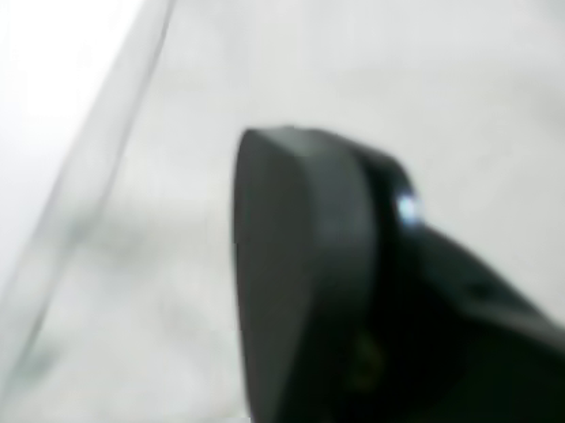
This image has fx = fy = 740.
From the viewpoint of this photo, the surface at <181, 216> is 10.4 inches away.
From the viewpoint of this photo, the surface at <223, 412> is 10.3 inches away.
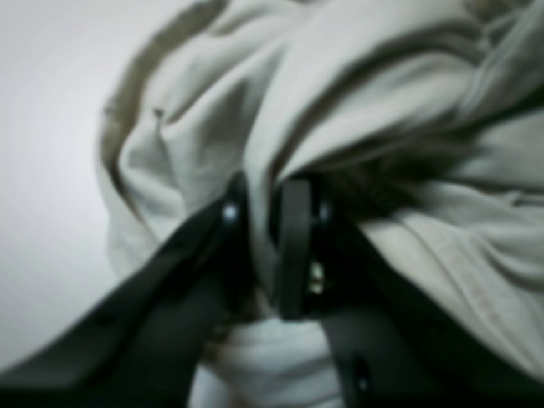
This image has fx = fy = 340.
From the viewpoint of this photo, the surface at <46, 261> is 4.9 inches away.
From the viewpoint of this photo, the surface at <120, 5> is 6.3 inches away.
